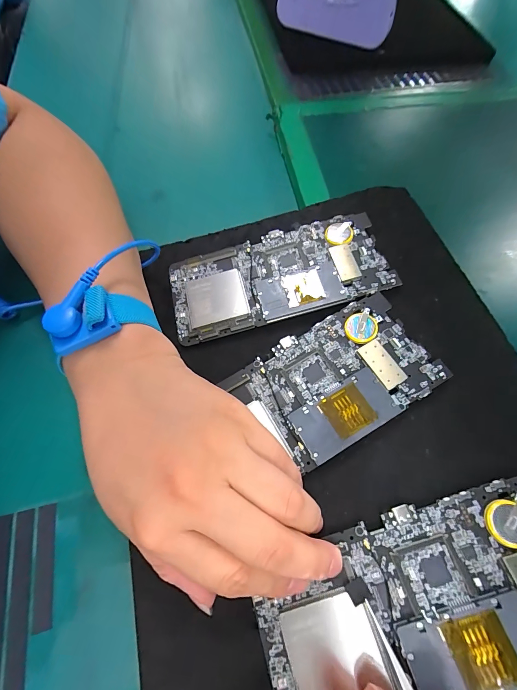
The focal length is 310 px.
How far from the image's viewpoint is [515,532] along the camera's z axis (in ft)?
0.489

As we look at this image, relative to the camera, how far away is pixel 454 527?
0.515 ft

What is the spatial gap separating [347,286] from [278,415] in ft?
0.328

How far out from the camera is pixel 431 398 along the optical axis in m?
0.185

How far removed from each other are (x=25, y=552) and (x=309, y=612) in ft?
0.530

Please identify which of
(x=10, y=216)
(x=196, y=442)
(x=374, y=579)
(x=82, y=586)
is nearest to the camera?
(x=196, y=442)

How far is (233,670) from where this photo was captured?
5.97 inches

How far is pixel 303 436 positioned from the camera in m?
0.180

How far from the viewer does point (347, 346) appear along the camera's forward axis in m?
0.200

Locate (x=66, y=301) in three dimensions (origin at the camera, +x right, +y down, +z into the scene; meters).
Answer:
(-0.095, -0.022, 0.156)

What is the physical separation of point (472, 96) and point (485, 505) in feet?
1.378

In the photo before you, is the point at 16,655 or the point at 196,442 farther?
the point at 16,655

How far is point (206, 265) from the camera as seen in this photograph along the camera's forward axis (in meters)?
0.242

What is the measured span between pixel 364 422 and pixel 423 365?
5.1cm

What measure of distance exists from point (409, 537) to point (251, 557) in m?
0.086

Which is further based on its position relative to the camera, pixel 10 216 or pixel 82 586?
pixel 10 216

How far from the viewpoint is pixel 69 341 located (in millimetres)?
156

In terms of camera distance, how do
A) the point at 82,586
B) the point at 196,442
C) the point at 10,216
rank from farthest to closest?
1. the point at 10,216
2. the point at 82,586
3. the point at 196,442

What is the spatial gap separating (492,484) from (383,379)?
0.073m

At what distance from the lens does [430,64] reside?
403mm

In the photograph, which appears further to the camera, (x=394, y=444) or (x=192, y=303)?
(x=192, y=303)

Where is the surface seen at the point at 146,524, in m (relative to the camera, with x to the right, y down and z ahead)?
(-0.044, 0.070, 0.124)

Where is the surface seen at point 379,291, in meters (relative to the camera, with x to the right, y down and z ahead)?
(0.082, -0.036, 0.213)
